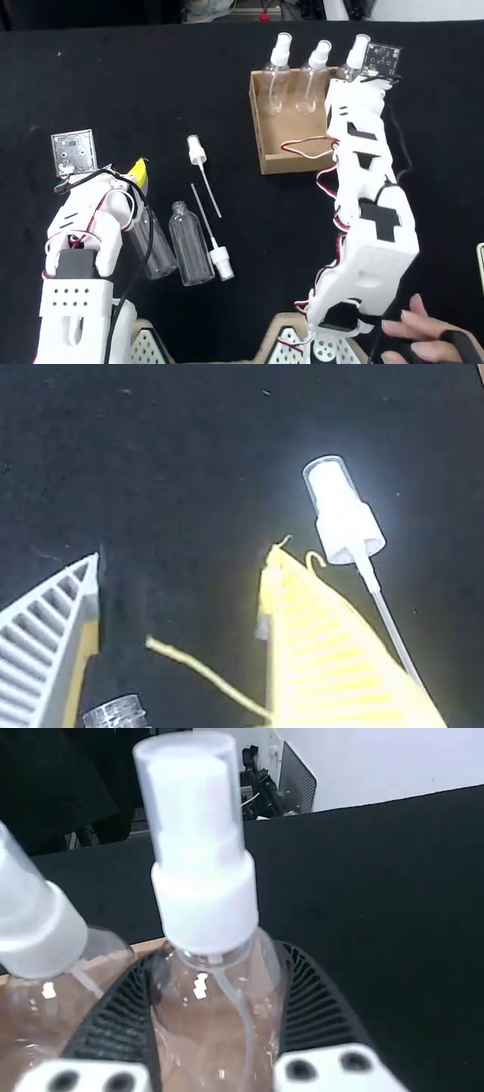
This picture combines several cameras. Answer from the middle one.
(1) Depth of the surface at <207, 547> from the viewer, in cm?
Solution: 24.6 centimeters
(2) For this photo, is the surface at <133, 560> or the surface at <468, 546> closer to the camera?
Solution: the surface at <133, 560>
(3) Determine whether the surface at <95, 412> is positioned farther from the camera than the surface at <59, 675>. Write 1 for yes and 0 for no.
Solution: 1
(4) From this vantage point, how far off is the surface at <442, 473>, in cm?
Solution: 29.3 centimeters
(5) How far away from the viewer does the surface at <75, 516> sit, in cm?
Solution: 23.7 centimeters
